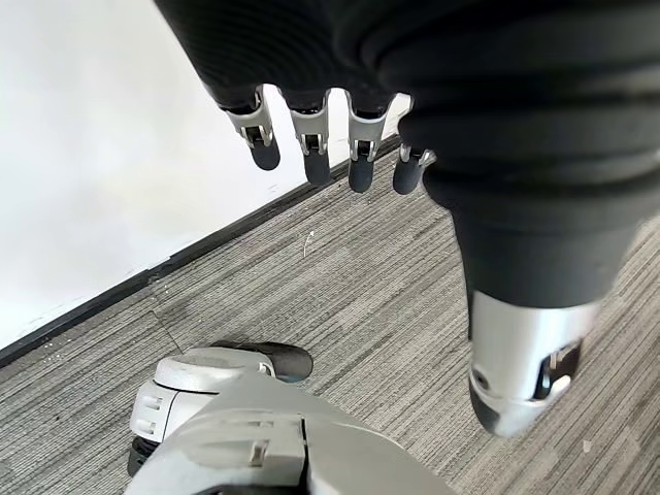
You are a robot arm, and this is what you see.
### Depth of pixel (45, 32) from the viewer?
That's 9.0 inches.

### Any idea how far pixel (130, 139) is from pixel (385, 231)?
The distance is about 18.8 inches.

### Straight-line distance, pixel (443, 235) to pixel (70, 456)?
I'd say 30.8 inches.

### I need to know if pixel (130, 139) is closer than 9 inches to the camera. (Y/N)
N

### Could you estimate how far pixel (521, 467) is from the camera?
I'd say 26.8 inches.

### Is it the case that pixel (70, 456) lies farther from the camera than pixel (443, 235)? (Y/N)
N

